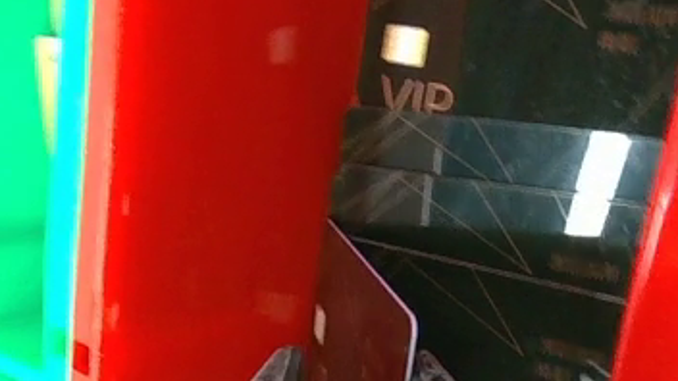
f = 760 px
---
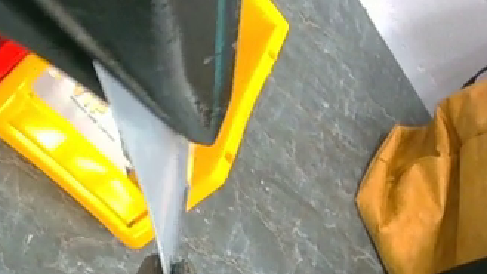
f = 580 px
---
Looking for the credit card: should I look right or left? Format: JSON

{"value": "left"}

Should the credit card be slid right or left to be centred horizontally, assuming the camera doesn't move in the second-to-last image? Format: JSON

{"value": "left"}

